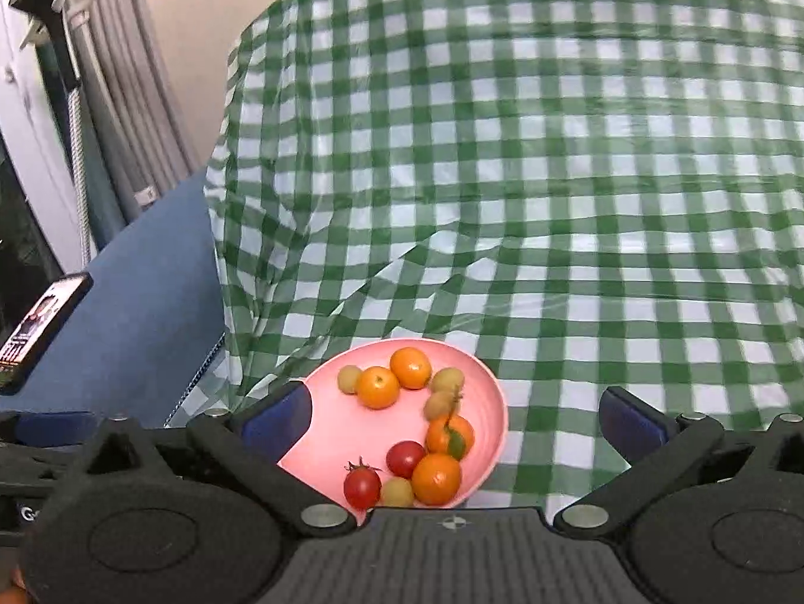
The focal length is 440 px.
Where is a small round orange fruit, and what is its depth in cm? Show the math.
Pixel: (376, 387)
Opposite edges: (355, 387), (399, 387)
Span in pixels = 399 - 355 = 44 px
True span ≈ 4.0 cm
Depth = focal length * true span / span in pixels = 440 * 4.0 / 44 = 40.0 cm
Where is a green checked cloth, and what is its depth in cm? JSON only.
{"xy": [643, 157], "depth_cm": 54.3}
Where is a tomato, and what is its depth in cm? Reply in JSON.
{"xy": [402, 457], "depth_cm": 31.7}
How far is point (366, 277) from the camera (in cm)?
55.5
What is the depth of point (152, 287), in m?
0.373
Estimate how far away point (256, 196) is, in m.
0.533
